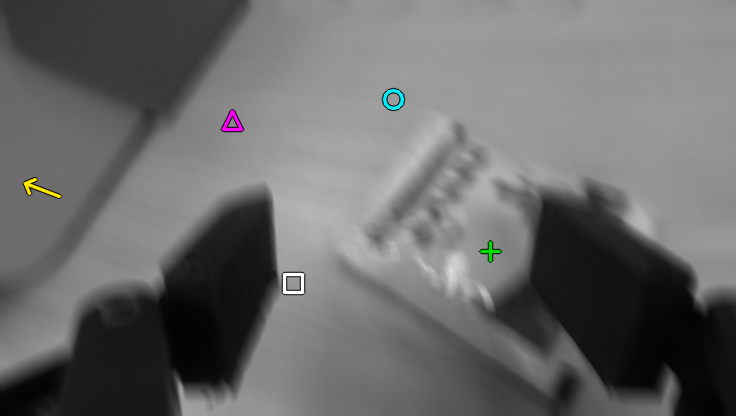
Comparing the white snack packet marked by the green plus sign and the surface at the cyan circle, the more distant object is the surface at the cyan circle.
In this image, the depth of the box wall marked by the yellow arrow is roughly 15.5 centimetres.
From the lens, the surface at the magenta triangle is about 19.8 centimetres away.
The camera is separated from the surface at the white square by 14.7 centimetres.
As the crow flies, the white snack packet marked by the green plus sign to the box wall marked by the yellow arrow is 17.4 centimetres.
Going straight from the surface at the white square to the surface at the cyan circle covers 9.2 centimetres.
